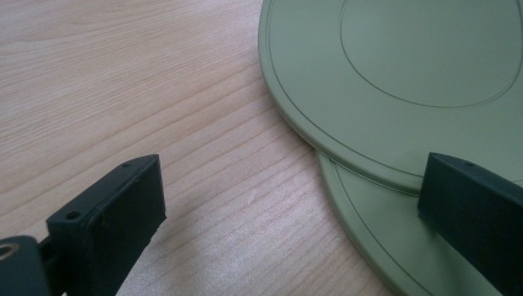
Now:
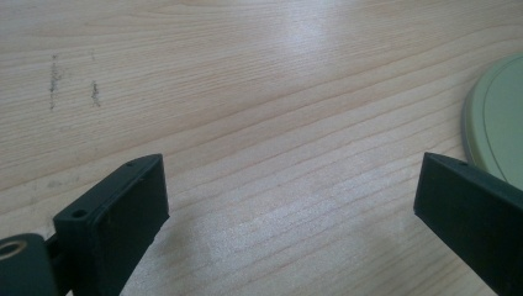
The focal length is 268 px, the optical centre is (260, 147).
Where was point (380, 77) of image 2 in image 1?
[235, 87]
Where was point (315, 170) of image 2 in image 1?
hidden
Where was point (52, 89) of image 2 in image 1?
out of view
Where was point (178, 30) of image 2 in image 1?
[12, 73]
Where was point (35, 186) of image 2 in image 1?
out of view
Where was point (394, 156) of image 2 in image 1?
[240, 177]
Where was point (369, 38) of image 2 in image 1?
[228, 45]
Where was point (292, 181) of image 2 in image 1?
hidden
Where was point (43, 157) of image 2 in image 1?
out of view
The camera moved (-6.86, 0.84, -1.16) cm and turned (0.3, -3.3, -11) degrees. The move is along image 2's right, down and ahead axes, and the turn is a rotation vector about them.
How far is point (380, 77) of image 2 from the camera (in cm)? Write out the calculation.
Match in image 1: (235, 87)
Lens distortion: small
With the camera's turn undone = (235, 87) rotated by (-0.3, 3.3, 11) degrees = (262, 86)
Disparity in x = 262 - 380 = -118 px
Pixels from centre = 262 - 260 = 2 px
Depth = (focal length * move right - pixels from centre * move ahead) / disparity = (268 * (-6.86) - 2 * (-1.16)) / (-118) = (-1838.48 - (-2.32)) / (-118) = -1836.16 / (-118) = 15.6 cm
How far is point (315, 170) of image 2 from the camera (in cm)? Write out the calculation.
Match in image 1: hidden, so can't triangulate
Depth by eye: about 12.3 cm
